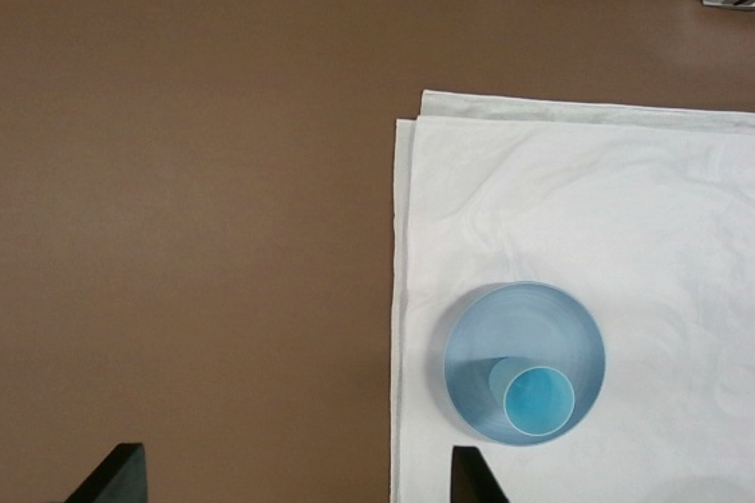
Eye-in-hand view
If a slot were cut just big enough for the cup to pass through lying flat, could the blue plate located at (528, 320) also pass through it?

no

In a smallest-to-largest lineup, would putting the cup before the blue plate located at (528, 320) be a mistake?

no

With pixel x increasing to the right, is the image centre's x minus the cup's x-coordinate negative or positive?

negative

